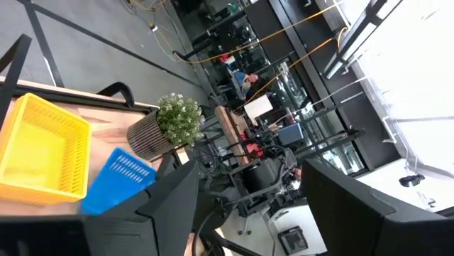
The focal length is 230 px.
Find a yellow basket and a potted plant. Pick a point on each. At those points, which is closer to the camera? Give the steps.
Yellow basket: pixel (45, 134), depth ≈ 40.0 cm
Potted plant: pixel (167, 129), depth ≈ 67.4 cm
Depths: 40.0 < 67.4
Closer to the camera: yellow basket
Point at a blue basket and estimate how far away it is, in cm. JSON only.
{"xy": [126, 175], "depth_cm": 52.0}
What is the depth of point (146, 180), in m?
0.54
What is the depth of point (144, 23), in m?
3.72
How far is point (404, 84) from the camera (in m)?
3.47
